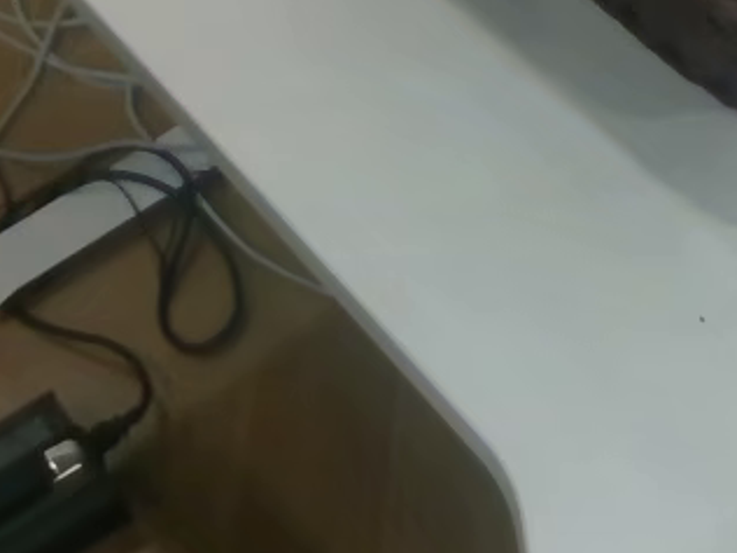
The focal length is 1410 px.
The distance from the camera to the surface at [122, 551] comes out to 1.27 metres.
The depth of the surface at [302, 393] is 1.33 metres.
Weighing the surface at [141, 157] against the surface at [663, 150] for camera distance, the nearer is the surface at [663, 150].
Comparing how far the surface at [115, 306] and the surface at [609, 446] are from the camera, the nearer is the surface at [609, 446].
